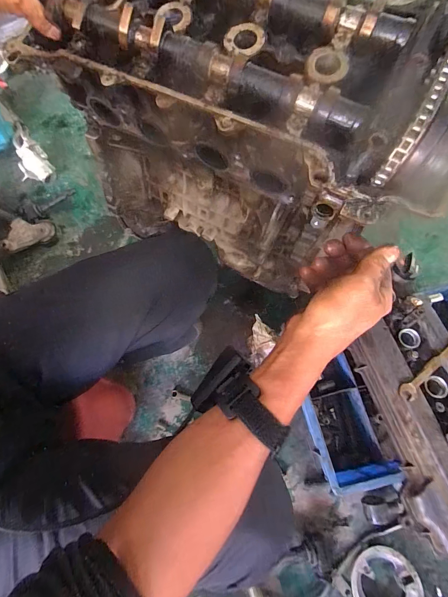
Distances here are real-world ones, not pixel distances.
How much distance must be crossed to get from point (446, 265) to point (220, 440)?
2.884 ft

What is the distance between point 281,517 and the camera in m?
0.650

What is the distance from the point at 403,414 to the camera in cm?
55.6

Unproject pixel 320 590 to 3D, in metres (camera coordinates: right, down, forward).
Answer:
(0.168, 0.521, 0.590)

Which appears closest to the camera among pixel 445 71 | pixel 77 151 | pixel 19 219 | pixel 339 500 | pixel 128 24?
pixel 445 71

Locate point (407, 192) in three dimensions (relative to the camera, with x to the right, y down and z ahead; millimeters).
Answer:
(150, -90, 263)

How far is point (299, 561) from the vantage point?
592mm

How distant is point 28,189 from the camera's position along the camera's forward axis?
0.823 m

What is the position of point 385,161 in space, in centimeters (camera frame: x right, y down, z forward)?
(12.8, -11.1, 25.1)

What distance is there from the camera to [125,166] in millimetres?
551

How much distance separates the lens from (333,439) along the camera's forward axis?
2.163 feet

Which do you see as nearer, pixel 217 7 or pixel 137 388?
pixel 217 7

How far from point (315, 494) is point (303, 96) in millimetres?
687

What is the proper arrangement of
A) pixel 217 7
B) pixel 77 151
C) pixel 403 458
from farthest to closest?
pixel 77 151 → pixel 403 458 → pixel 217 7

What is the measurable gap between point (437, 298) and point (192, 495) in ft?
1.958

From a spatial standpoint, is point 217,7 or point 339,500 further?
point 339,500

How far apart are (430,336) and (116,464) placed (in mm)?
554

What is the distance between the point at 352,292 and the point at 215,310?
1.647 ft

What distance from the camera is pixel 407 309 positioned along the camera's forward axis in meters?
0.581

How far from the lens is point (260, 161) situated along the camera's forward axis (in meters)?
0.340

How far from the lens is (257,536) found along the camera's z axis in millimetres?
633

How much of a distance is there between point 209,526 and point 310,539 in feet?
1.720

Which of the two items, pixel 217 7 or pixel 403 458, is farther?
pixel 403 458
